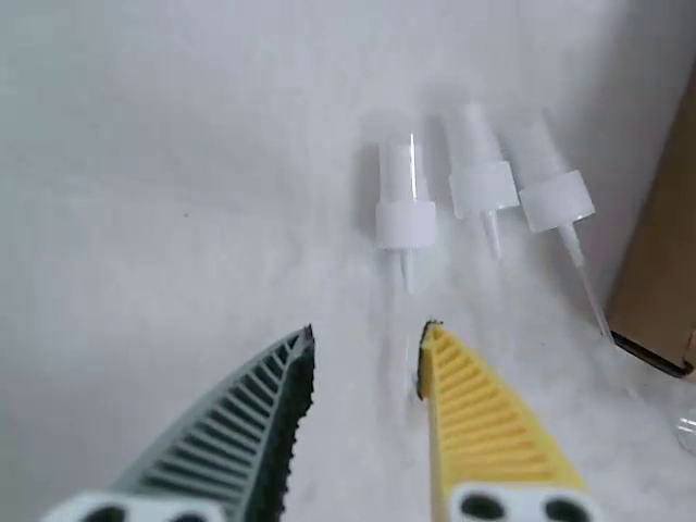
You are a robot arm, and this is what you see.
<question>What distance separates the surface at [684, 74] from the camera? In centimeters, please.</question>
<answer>approximately 19.3 cm</answer>
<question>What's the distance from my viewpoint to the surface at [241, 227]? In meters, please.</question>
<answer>approximately 0.203 m</answer>
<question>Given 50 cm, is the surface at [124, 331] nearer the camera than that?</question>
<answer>yep</answer>
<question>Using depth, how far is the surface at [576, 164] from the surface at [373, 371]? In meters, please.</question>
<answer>approximately 0.118 m</answer>
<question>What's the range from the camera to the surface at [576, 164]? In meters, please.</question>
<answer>approximately 0.198 m</answer>
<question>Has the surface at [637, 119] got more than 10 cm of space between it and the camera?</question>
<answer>yep</answer>
